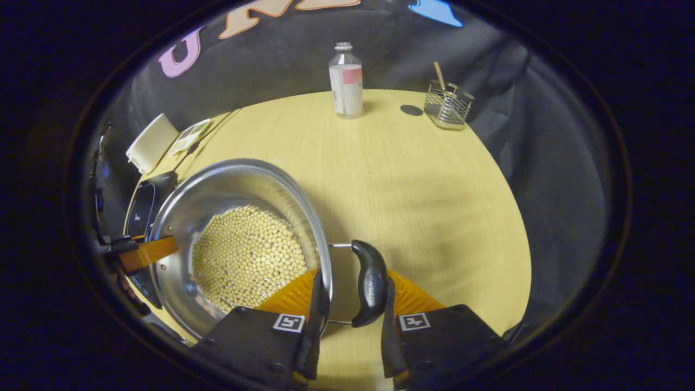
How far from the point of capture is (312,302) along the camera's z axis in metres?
0.086

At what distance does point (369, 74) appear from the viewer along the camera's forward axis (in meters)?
0.366

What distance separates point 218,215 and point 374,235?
22.0 centimetres

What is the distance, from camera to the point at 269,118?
0.357m

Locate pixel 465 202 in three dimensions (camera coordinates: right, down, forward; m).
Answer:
(0.174, 0.005, 0.216)

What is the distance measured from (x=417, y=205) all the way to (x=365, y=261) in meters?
0.136

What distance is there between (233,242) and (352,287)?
164mm

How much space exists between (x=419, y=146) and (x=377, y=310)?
0.291 metres

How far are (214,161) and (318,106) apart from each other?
0.954 ft

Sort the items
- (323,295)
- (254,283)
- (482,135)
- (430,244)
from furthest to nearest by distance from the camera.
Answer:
(482,135)
(430,244)
(254,283)
(323,295)

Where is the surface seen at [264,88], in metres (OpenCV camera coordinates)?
(-0.251, -0.380, 0.372)

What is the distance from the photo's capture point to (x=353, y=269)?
0.179 metres

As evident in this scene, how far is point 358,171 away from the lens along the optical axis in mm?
254

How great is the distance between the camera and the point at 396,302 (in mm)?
84

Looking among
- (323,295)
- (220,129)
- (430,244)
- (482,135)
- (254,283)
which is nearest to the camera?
(323,295)

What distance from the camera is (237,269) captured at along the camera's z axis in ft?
0.551

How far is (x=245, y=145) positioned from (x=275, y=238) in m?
0.255

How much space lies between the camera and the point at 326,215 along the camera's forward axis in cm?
21.8

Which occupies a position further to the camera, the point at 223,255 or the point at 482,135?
the point at 482,135

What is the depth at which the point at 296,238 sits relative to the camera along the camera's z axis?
183mm

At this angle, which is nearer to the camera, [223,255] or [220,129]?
[223,255]

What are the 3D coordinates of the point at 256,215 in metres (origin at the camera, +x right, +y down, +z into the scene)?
(-0.118, 0.023, 0.199)
